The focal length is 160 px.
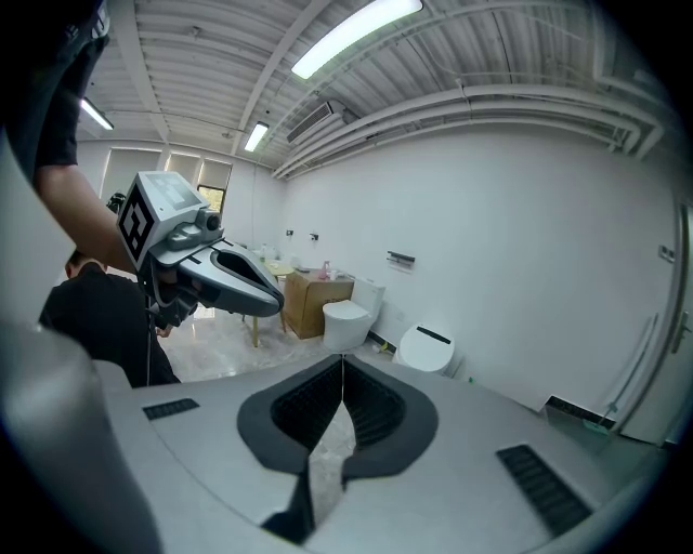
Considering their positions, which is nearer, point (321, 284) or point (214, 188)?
point (321, 284)

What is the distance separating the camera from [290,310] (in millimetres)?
1781

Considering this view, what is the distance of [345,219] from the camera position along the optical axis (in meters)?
2.390

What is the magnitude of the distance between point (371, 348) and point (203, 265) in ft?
6.274

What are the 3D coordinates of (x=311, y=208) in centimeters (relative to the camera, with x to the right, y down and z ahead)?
(-65.9, -134.5, 316.1)

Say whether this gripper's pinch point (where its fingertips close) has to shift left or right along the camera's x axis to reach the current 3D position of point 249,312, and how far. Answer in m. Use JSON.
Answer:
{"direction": "left", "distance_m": 0.079}

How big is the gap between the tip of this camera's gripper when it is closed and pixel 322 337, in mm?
1822

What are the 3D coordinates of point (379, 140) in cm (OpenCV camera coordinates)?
(50.1, -187.9, 188.1)

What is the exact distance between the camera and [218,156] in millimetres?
3000

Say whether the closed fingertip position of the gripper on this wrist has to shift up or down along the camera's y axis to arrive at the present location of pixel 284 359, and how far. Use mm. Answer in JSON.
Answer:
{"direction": "down", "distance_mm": 704}

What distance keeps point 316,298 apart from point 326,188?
215.6 cm

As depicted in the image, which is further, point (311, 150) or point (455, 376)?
point (311, 150)

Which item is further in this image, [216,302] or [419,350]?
[419,350]

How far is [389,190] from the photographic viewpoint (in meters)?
1.837

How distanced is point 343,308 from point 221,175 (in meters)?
4.603

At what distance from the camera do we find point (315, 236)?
116.66 inches

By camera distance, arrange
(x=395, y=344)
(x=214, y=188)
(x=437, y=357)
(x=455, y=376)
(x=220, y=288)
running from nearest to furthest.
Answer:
(x=220, y=288) → (x=437, y=357) → (x=455, y=376) → (x=395, y=344) → (x=214, y=188)

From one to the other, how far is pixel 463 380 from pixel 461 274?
99.0 cm

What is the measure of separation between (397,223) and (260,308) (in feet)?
6.111

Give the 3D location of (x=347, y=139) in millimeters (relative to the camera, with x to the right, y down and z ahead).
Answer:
(47, -1900, 1909)

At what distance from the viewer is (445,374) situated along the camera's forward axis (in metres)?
1.282

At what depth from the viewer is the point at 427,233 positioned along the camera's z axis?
4.964 ft

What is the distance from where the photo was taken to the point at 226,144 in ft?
8.759

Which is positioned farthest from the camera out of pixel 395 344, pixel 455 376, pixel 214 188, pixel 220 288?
pixel 214 188

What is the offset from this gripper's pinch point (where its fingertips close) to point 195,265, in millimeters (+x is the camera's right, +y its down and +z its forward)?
(-120, -60, 5)

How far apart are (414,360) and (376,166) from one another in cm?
229.8

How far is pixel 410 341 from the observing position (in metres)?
1.154
